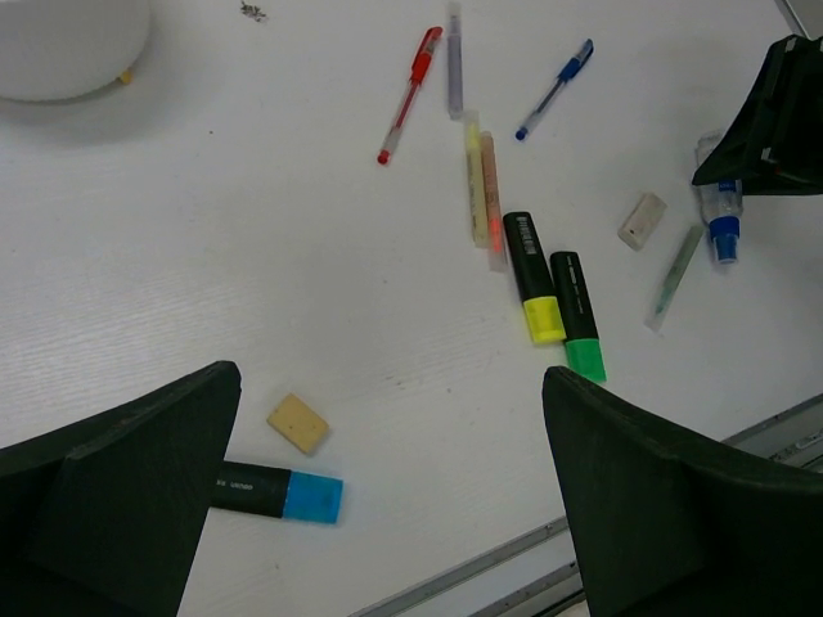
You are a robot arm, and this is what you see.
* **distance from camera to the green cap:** 36.4 cm
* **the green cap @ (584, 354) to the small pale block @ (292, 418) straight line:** 21.0 cm
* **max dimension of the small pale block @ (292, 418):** 3.3 cm
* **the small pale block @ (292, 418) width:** 2.1 cm
